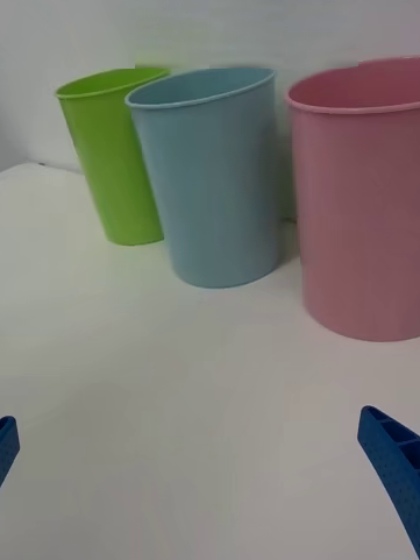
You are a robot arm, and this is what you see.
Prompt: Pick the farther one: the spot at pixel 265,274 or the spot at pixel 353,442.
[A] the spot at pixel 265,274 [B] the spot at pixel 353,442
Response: [A]

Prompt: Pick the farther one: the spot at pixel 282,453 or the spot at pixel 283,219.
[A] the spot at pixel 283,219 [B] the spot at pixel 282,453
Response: [A]

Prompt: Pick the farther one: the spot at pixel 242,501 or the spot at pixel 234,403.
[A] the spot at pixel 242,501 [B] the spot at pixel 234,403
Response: [B]

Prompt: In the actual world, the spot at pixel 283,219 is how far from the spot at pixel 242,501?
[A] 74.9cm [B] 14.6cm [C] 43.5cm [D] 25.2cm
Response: [C]

